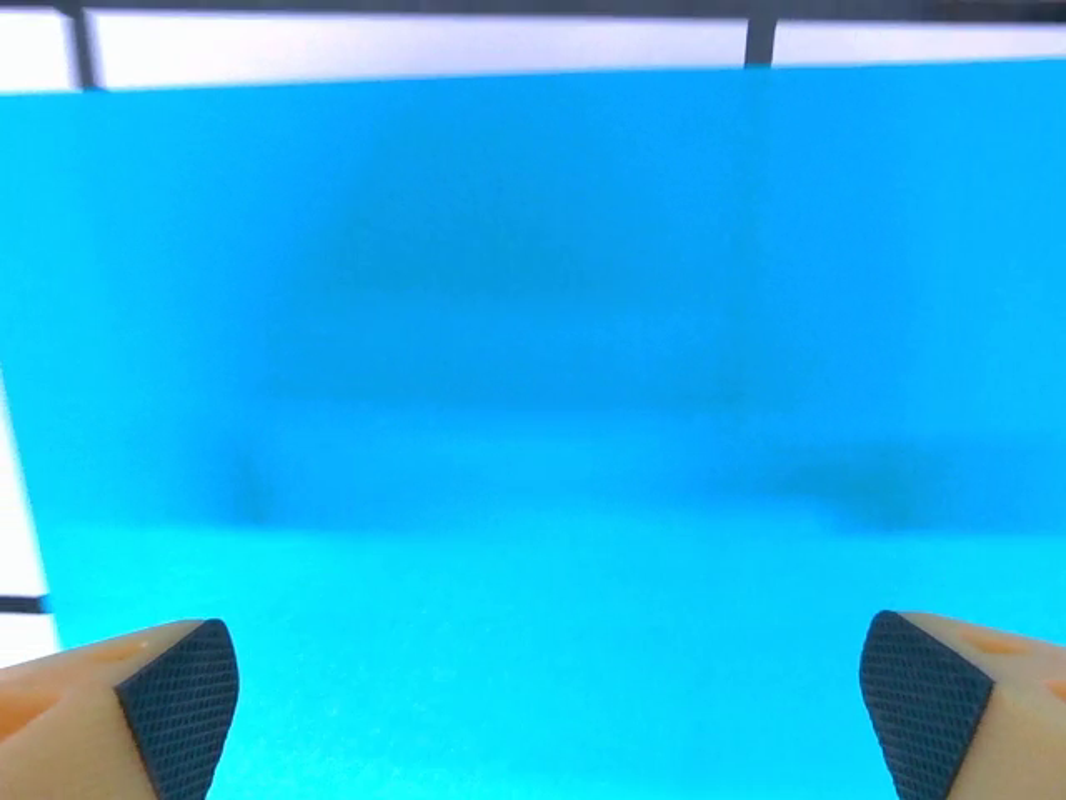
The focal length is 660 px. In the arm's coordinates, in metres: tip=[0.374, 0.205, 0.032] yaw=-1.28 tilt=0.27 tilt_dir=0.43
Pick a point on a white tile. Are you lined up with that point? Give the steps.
White tile: pixel (145, 49)
Spot straight below the gripper: (550, 578)
Offset right in the image ≈ -0.058 m
Offset up in the image ≈ 0.086 m
Image right, in the arm's axes = (cos(yaw), sin(yaw)) = (cos(-1.28), sin(-1.28)) = (0.287, -0.958)
Image up, in the arm's axes = (-sin(yaw), cos(yaw)) = (0.958, 0.287)
Move = offset right × image right + offset up × image up = -0.058 × (0.287, -0.958) + 0.086 × (0.958, 0.287) = (0.066, 0.080) m
Goal = tip + move = (0.374, 0.205) + (0.066, 0.080) = (0.440, 0.285) m
Distance to move = √(0.066² + 0.080²) = 0.104 m
Lined up (within 0.02 m)? 0.104 ≥ 0.02, so no
